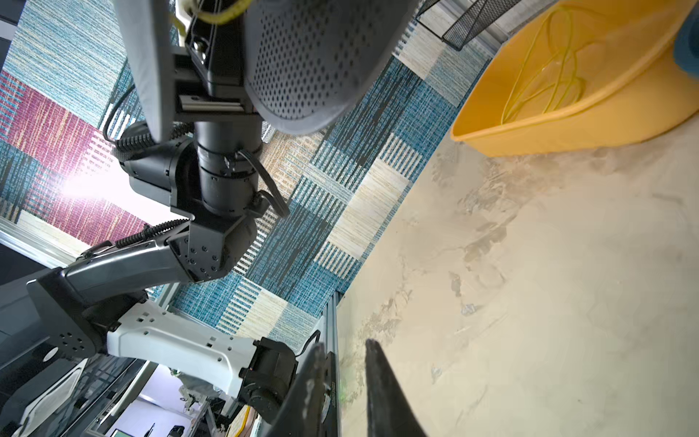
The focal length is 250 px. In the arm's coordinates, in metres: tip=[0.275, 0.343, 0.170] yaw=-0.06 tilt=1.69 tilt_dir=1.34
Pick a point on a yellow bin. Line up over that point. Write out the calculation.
Yellow bin: at (567, 128)
Spot straight below the gripper: below the image
Gap right in the image: about 0.175 m
Gap up in the image: about 0.133 m
Image right, in the arm's axes = (cos(yaw), sin(yaw)) = (cos(-0.06), sin(-0.06)) = (0.998, -0.060)
Image up, in the arm's axes = (-sin(yaw), cos(yaw)) = (0.060, 0.998)
Move = gap right * image right + gap up * image up = 0.175 * (0.998, -0.060) + 0.133 * (0.060, 0.998) = (0.183, 0.122) m
Goal = tip + move = (0.275, 0.343) + (0.183, 0.122) = (0.458, 0.465) m
Distance to move = sqrt(0.183^2 + 0.122^2) = 0.220 m
Lined up already (within 0.02 m)? 0.220 >= 0.02, so no
